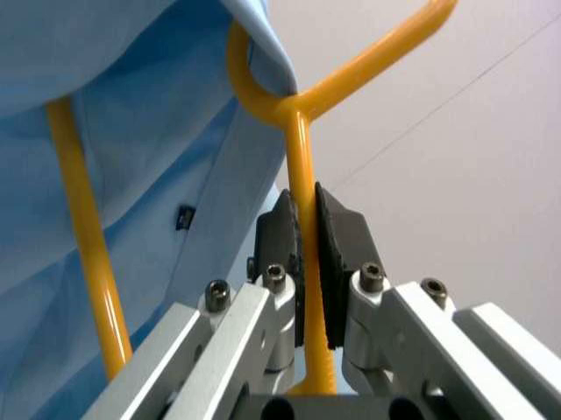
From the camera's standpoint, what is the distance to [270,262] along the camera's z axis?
0.10 metres

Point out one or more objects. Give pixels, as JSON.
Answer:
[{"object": "glossy orange-yellow plastic hanger", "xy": [298, 149]}]

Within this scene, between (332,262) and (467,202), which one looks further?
(467,202)

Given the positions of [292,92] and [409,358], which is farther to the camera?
[292,92]

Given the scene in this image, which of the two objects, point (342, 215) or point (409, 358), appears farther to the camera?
point (342, 215)

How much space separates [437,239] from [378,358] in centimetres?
55.6

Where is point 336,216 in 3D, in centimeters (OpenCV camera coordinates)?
(2.2, 0.1, 10.9)

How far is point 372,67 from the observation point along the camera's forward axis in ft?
0.41

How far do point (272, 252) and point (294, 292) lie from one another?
1.5 centimetres

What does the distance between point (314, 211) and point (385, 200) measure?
0.50m

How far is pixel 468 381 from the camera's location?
0.175ft

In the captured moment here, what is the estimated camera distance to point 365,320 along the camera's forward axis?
0.277 feet

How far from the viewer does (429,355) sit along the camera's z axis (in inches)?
2.45

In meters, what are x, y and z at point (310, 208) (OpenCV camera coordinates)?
(0.014, -0.001, 0.121)

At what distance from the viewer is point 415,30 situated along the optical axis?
123 mm

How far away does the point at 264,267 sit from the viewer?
0.09 meters

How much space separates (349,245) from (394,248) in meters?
0.53

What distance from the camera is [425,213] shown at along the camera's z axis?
56.7 centimetres
